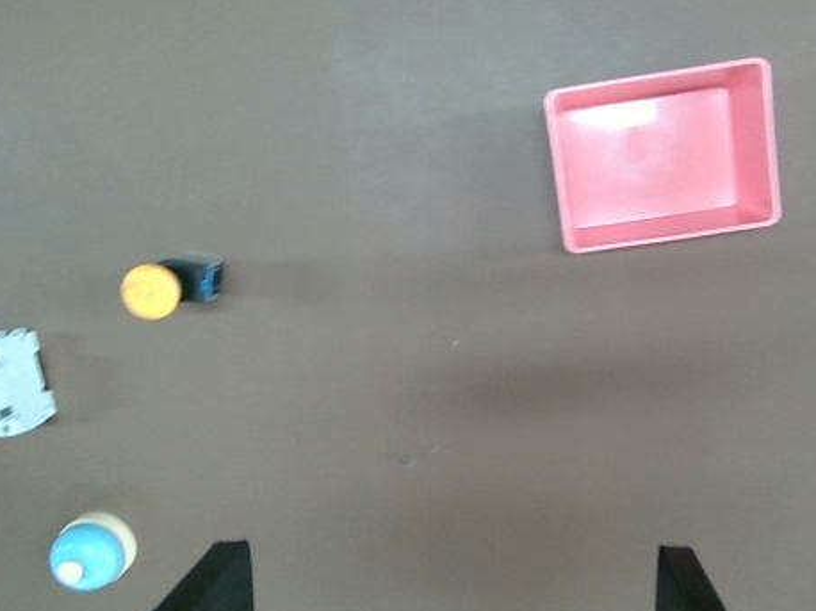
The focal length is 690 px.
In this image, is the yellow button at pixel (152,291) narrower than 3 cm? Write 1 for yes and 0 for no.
0
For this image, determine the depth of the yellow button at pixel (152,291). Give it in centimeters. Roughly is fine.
Roughly 48 cm.
